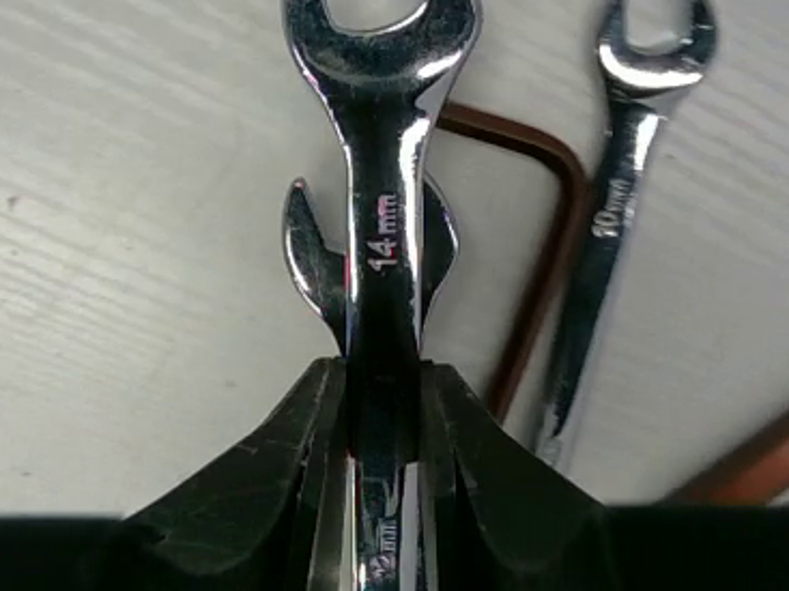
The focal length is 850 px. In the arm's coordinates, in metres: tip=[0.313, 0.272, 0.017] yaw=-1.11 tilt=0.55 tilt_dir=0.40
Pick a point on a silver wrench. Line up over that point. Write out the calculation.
Silver wrench: at (314, 265)
Where the gripper would land: (381, 379)
Gap right in the image ≈ -0.011 m
Gap up in the image ≈ 0.021 m
Image right, in the arm's axes = (cos(yaw), sin(yaw)) = (cos(-1.11), sin(-1.11)) = (0.445, -0.896)
Image up, in the arm's axes = (-sin(yaw), cos(yaw)) = (0.896, 0.445)
Move = gap right · image right + gap up · image up = -0.011 · (0.445, -0.896) + 0.021 · (0.896, 0.445) = (0.014, 0.019) m
Goal = tip + move = (0.313, 0.272) + (0.014, 0.019) = (0.327, 0.291) m
Distance to move = √(0.014² + 0.019²) = 0.024 m
Lined up already (within 0.02 m)? 0.024 ≥ 0.02, so no
